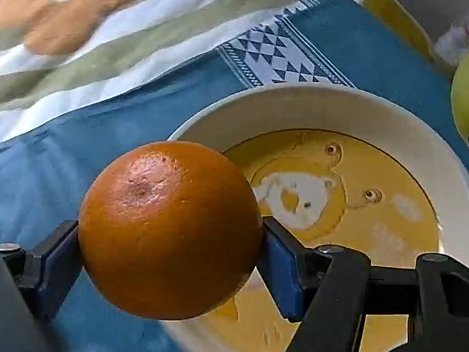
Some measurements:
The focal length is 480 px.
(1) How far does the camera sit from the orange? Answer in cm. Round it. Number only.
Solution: 12
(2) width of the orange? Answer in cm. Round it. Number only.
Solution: 5
